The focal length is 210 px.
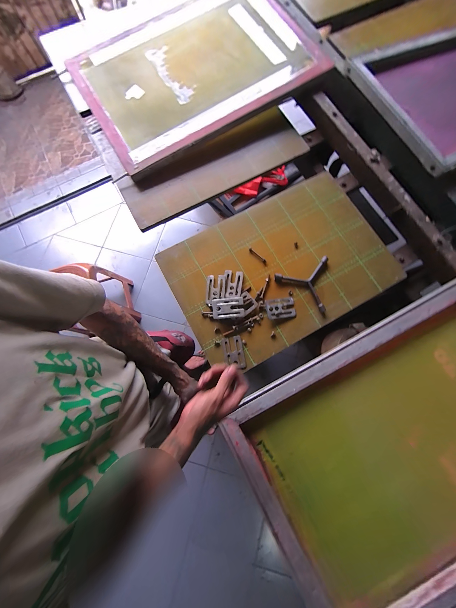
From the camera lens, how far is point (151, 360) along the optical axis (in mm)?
444

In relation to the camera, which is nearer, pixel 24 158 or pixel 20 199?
pixel 20 199

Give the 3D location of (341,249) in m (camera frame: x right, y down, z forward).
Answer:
(0.320, -0.154, 0.584)

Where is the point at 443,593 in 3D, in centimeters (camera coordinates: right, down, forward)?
(40.9, 54.9, 39.5)

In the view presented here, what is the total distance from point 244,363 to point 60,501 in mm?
390

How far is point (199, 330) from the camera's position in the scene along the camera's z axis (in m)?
0.543

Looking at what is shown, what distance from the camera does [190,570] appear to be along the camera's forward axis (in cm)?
137.1

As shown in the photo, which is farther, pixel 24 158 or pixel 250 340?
pixel 24 158

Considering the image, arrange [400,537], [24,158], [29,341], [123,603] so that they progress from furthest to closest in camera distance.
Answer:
[24,158] > [123,603] > [400,537] > [29,341]

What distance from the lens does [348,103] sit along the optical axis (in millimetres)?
655

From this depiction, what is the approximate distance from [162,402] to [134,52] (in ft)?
3.447

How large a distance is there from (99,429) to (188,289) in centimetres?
37.4

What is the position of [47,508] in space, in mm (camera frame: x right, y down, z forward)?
(-154, 174, 177)

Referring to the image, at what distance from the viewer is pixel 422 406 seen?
479mm

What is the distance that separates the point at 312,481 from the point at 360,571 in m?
0.171

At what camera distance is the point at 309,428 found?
0.519 meters

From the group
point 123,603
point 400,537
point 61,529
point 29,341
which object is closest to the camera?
point 61,529

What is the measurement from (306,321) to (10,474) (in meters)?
0.548

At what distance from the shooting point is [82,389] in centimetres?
25.6

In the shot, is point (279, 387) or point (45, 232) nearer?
point (279, 387)

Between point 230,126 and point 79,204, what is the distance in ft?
4.802

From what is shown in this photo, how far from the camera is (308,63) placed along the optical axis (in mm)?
639

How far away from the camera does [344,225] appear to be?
0.600m
